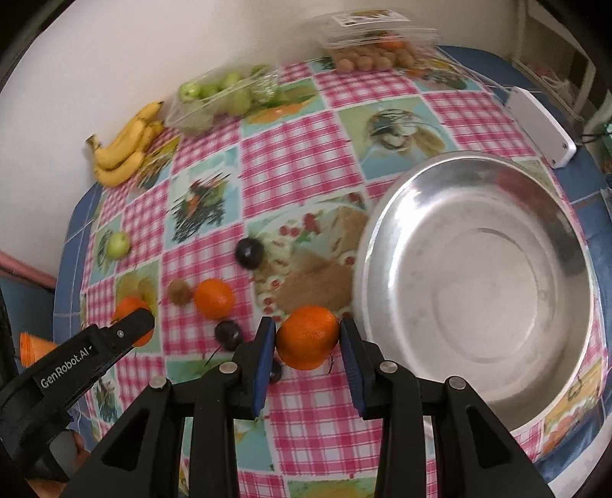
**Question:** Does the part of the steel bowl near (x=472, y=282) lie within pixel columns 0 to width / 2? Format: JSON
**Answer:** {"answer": "no"}

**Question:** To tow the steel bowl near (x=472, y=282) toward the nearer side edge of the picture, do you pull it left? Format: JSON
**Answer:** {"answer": "no"}

